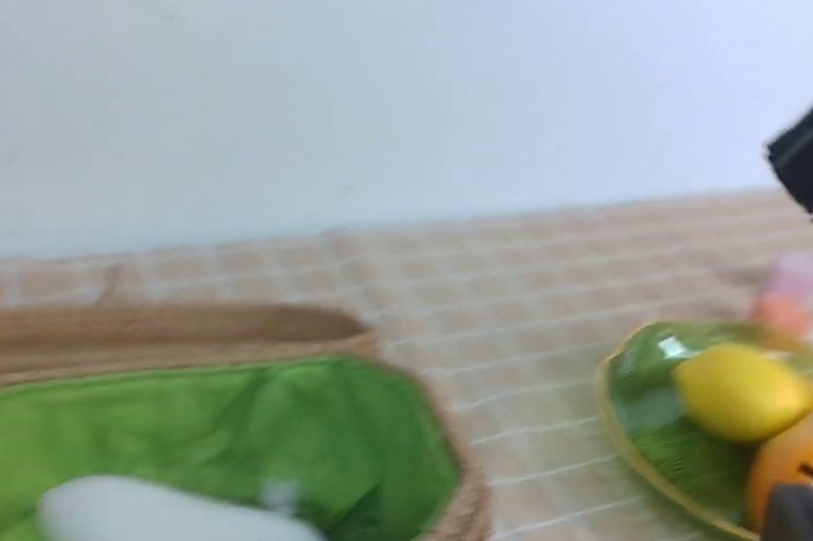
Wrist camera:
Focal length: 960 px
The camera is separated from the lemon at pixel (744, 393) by 0.648 m.
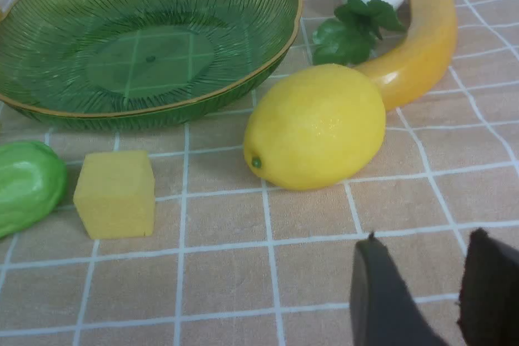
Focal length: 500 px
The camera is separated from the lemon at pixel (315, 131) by 0.252 m.
